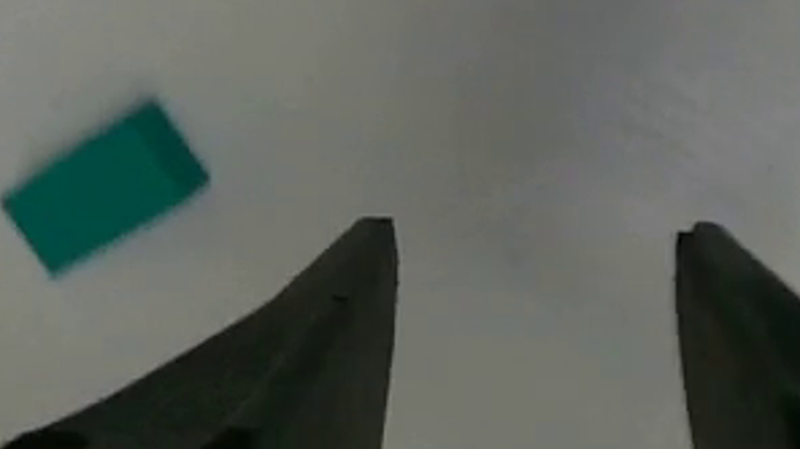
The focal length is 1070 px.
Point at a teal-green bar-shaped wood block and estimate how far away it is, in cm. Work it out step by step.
Pixel: (136, 169)
Edges: (78, 147), (132, 231)
Apparent size = √((132 - 78)² + (231 - 147)²) = 100 px
Physical size ≈ 2.4 cm
Distance = focal length × physical size / apparent size = 1070 × 2.4 / 100 = 25.7 cm
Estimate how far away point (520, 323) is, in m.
0.247
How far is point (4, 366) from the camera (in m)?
0.300
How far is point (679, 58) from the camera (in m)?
0.214
